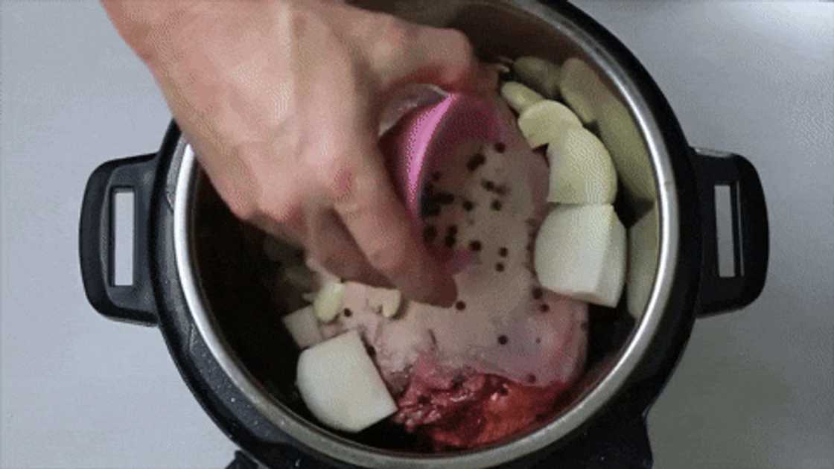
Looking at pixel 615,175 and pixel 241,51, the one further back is pixel 615,175.
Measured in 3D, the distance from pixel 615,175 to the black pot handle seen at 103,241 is 25.6 cm.
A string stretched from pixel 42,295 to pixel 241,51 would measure 29.9 cm.
